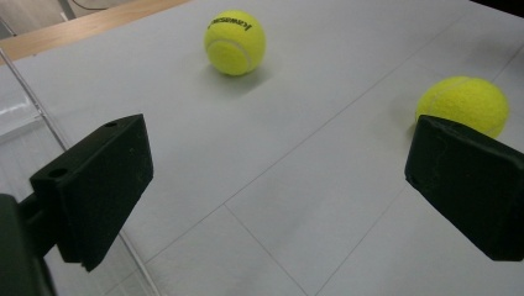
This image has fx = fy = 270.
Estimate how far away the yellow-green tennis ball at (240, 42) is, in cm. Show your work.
Actual size ≈ 6.2 cm
Edges: (204, 42), (265, 42)
Apparent size = 265 - 204 = 61 px
Distance = focal length * actual size / apparent size = 270 * 6.2 / 61 = 27.4 cm
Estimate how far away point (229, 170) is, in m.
0.229
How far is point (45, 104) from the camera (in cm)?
26.3
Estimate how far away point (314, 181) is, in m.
0.227
